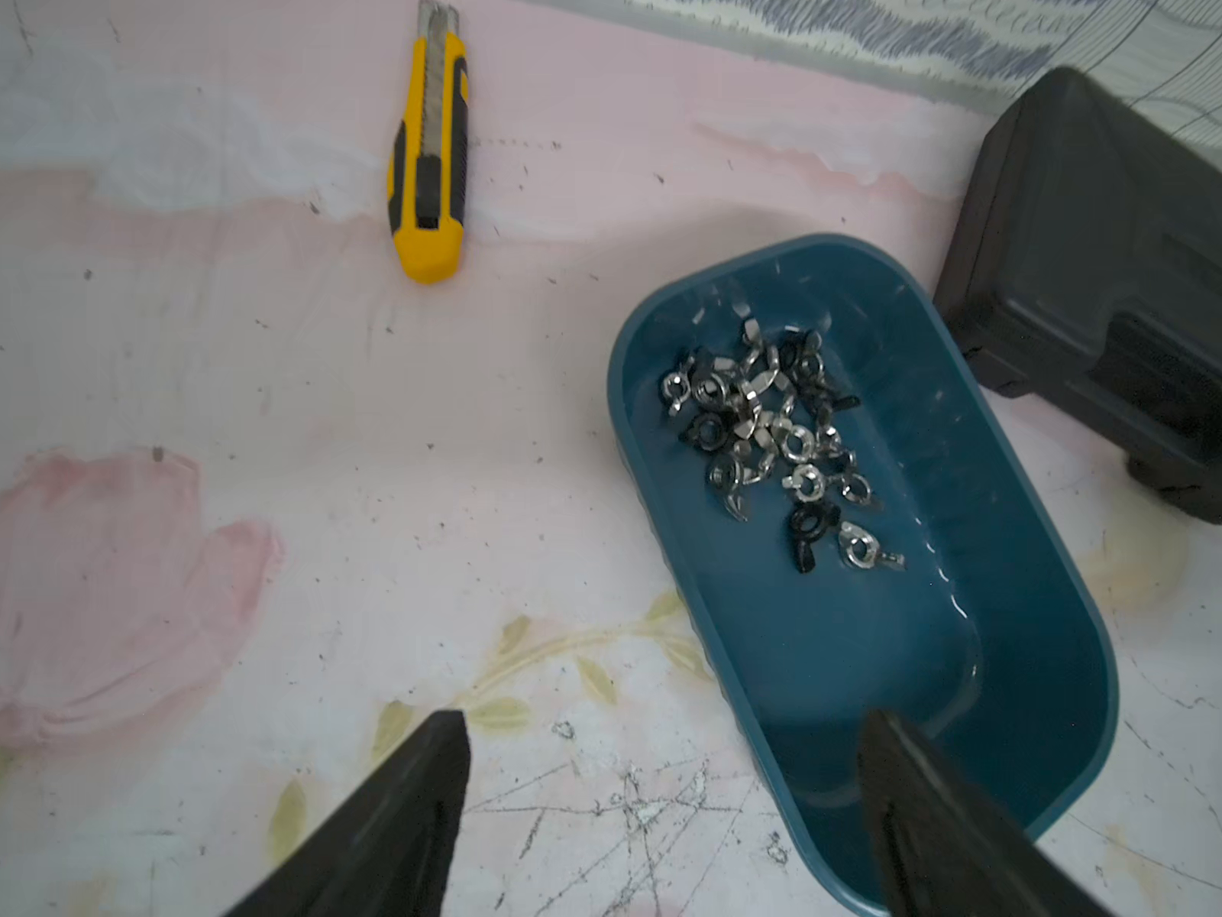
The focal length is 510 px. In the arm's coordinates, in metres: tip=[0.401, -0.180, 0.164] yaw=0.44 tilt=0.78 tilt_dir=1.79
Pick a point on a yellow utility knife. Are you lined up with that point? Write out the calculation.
Yellow utility knife: pixel (427, 158)
Where the gripper would land if lowered straight down: (595, 664)
Offset right in the picture ≈ -0.093 m
Offset up in the picture ≈ 0.226 m
Picture right, in the arm's axes = (cos(yaw), sin(yaw)) = (cos(0.44), sin(0.44)) = (0.905, 0.426)
Picture up, in the arm's axes = (-sin(yaw), cos(yaw)) = (-0.426, 0.905)
Move = offset right × picture right + offset up × picture up = -0.093 × (0.905, 0.426) + 0.226 × (-0.426, 0.905) = (-0.180, 0.165) m
New position = tip + move = (0.401, -0.180) + (-0.180, 0.165) = (0.221, -0.015) m
Length of the move = √((-0.180)² + 0.165²) = 0.244 m
Lined up (within 0.02 m)? 0.244 ≥ 0.02, so no
